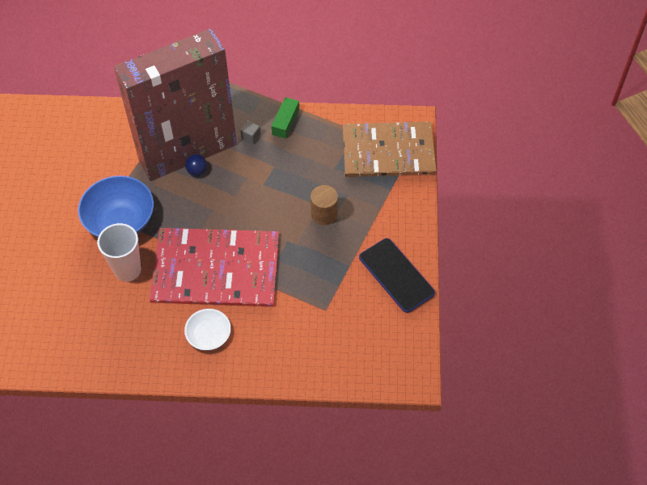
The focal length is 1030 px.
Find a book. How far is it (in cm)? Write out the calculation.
Pixel: (388, 149)
Endpoints: (344, 150), (434, 148)
Span in pixels = √((434 − 344)² + (150 − 148)²) = 90 px
True span ≈ 17.8 cm
Distance = focal length × true span ÷ span in pixels = 1030 × 17.8 ÷ 90 = 203.7 cm
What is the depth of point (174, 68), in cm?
180.0
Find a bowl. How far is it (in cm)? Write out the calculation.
Pixel: (207, 329)
Endpoints: (184, 329), (230, 329)
Span in pixels = 230 − 184 = 46 px
True span ≈ 8.1 cm
Distance = focal length × true span ÷ span in pixels = 1030 × 8.1 ÷ 46 = 181.4 cm
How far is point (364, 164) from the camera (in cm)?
202.3
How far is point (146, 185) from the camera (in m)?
2.014
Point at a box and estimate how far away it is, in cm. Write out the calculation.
Pixel: (178, 103)
Endpoints: (129, 124), (229, 85)
Span in pixels = √((229 − 129)² + (124 − 85)²) = 107 px
True span ≈ 19.7 cm
Distance = focal length × true span ÷ span in pixels = 1030 × 19.7 ÷ 107 = 189.6 cm
